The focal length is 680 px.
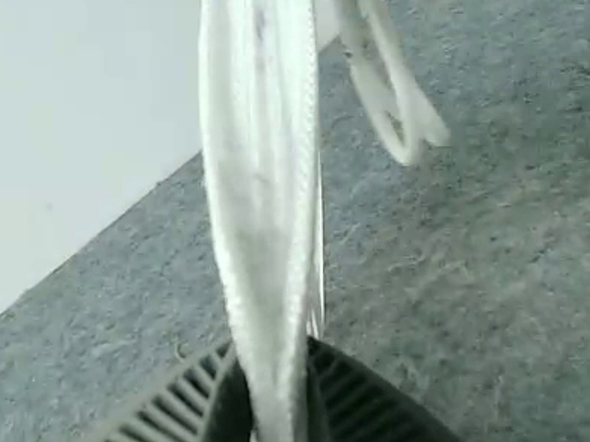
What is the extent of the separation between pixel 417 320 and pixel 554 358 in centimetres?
5.8

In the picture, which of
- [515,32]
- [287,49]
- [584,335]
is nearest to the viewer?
[287,49]

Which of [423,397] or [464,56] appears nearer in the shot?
[423,397]

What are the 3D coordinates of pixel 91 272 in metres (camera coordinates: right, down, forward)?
(-0.123, 0.031, 0.415)

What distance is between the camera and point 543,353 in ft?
0.818

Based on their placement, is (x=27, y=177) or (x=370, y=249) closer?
(x=370, y=249)

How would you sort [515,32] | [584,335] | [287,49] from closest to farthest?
[287,49], [584,335], [515,32]

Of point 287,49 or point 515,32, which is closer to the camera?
point 287,49

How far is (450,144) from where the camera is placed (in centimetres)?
33.8

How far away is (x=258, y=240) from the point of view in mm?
124

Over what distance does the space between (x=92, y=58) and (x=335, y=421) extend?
39.8 cm

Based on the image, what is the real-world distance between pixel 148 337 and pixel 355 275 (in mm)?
117

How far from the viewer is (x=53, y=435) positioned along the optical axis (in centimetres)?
34.3

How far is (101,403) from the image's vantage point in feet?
1.116

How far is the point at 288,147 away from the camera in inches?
5.06

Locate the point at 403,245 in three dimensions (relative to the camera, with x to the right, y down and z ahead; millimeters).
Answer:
(50, 11, 311)

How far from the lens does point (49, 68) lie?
43.7cm

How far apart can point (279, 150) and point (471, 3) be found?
0.318 m

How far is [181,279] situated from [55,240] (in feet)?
0.474

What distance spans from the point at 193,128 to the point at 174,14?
7.9cm

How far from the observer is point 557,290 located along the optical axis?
10.34 inches

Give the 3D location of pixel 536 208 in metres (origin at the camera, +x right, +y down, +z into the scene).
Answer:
(0.104, -0.005, 0.290)

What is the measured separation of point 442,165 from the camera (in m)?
0.331
